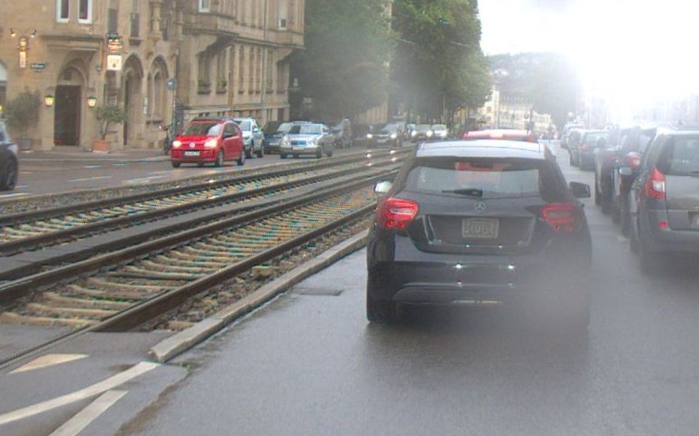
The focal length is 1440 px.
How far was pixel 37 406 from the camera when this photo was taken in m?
8.00

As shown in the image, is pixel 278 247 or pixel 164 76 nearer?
pixel 278 247

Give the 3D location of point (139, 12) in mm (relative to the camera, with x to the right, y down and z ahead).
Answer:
(-8634, -8125, 60112)

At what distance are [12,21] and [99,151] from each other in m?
5.54

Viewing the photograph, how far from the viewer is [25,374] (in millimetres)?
8763

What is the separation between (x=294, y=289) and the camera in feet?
45.2

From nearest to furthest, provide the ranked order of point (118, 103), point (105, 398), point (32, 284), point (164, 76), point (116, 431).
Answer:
point (116, 431) → point (105, 398) → point (32, 284) → point (118, 103) → point (164, 76)

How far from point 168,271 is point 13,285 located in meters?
2.53

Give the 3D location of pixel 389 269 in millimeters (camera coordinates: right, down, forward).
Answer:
(295, 359, 10578)

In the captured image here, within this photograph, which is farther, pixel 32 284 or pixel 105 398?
pixel 32 284

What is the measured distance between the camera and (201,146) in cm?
4747

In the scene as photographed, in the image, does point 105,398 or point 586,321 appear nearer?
point 105,398

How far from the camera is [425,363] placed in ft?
32.0

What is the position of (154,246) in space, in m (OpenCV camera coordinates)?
(-2.34, 0.33, 17.76)

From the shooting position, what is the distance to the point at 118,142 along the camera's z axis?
57961 mm

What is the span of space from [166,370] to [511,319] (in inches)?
110

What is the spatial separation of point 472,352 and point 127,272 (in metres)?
6.86

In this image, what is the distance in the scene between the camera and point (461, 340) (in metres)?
10.6

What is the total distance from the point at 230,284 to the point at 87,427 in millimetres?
7404

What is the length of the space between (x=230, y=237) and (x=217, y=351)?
10733 millimetres

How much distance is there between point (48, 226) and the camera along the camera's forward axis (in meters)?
22.2

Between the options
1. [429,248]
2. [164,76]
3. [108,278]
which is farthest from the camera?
[164,76]

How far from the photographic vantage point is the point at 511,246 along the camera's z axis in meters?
10.6
